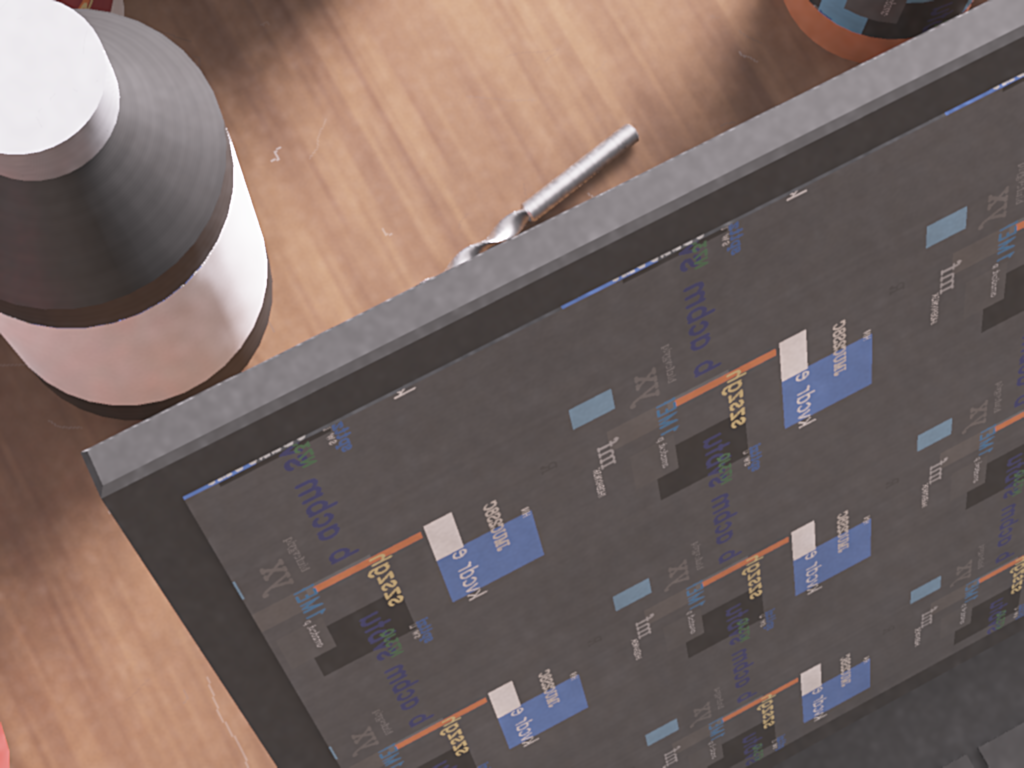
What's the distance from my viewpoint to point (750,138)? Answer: 26.7 centimeters.
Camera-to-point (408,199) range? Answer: 48.0 centimeters.
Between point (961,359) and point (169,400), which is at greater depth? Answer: Point (169,400).
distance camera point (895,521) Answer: 36.8 centimeters.
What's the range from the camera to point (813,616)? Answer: 38.3 centimeters.
